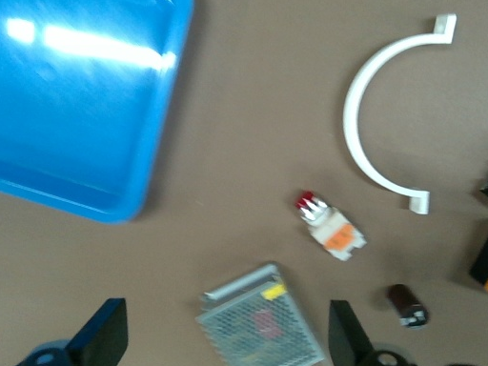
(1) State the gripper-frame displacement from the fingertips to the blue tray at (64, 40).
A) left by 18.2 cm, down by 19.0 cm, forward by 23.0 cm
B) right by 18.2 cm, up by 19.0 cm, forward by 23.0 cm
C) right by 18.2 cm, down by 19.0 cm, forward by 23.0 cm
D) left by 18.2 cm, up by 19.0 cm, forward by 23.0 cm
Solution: D) left by 18.2 cm, up by 19.0 cm, forward by 23.0 cm
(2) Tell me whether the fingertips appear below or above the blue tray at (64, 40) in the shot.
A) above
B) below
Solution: B) below
